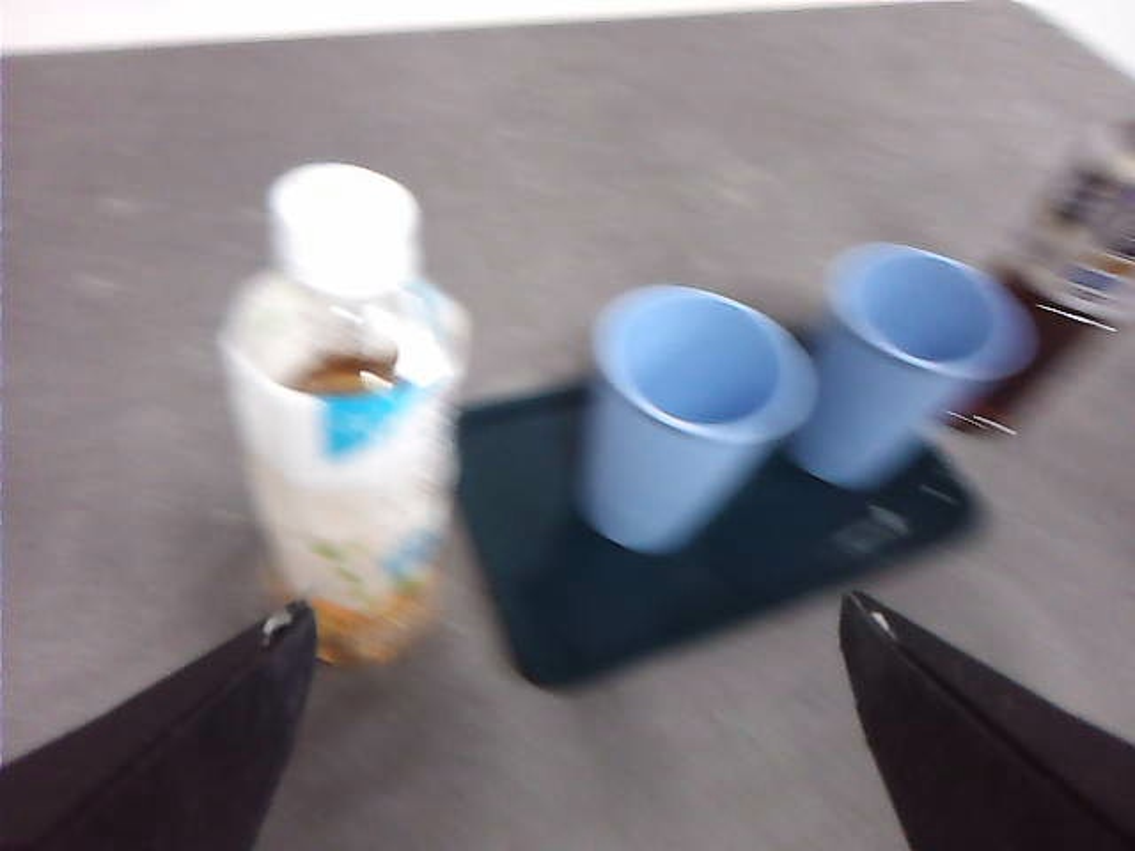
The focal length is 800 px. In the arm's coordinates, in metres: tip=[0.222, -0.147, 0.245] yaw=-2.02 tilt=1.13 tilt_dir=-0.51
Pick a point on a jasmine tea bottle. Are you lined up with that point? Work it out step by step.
Jasmine tea bottle: pixel (346, 428)
Going straight down, the gripper lands: below the picture
Offset right in the picture ≈ -0.057 m
Offset up in the picture ≈ 0.084 m
Picture right, in the arm's axes = (cos(yaw), sin(yaw)) = (cos(-2.02), sin(-2.02)) = (-0.434, -0.901)
Picture up, in the arm's axes = (-sin(yaw), cos(yaw)) = (0.901, -0.434)
Move = offset right × picture right + offset up × picture up = -0.057 × (-0.434, -0.901) + 0.084 × (0.901, -0.434) = (0.100, 0.015) m
Target = tip + move = (0.222, -0.147) + (0.100, 0.015) = (0.322, -0.132) m
Length of the move = √(0.100² + 0.015²) = 0.101 m
Lined up (within 0.02 m)? 0.101 ≥ 0.02, so no
